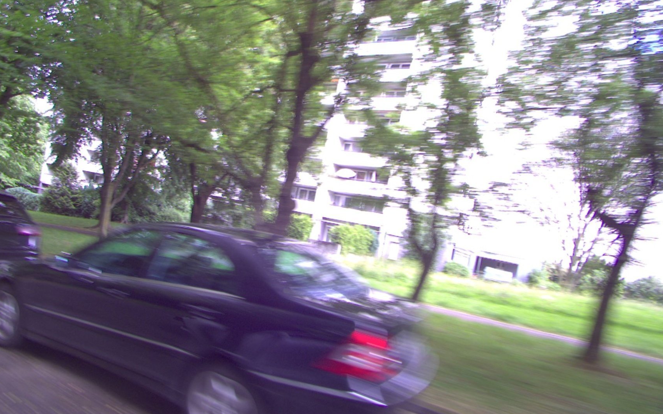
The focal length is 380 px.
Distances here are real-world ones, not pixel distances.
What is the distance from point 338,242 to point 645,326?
18.7m

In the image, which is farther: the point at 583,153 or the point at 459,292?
the point at 459,292

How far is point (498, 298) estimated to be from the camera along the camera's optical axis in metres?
13.4

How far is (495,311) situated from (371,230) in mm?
21926

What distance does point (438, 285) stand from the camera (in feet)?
48.5

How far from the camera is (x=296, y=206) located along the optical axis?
5717 mm

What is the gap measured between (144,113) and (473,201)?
6432 mm

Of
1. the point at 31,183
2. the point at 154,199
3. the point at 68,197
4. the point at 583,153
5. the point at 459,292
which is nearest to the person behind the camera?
the point at 583,153

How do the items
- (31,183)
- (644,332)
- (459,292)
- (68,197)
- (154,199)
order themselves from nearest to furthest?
(644,332), (459,292), (154,199), (68,197), (31,183)

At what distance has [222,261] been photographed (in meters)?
2.63

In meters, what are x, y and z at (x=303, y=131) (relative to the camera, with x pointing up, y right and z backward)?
(1.09, -0.43, -5.87)

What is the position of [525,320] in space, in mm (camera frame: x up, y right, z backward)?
(-3021, 5335, -10693)

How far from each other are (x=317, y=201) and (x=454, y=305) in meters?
26.2

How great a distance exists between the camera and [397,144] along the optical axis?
24.4 ft

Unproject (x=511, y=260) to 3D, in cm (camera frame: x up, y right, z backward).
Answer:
(-566, 1953, -4248)

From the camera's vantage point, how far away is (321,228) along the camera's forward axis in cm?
3836

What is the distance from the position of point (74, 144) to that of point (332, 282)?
104ft

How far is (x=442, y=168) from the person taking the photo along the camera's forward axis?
763cm

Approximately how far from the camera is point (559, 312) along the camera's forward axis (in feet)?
40.1

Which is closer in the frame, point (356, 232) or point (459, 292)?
point (459, 292)

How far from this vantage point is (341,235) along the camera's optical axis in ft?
91.6

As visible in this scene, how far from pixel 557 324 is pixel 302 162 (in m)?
9.10

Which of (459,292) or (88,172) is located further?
(88,172)
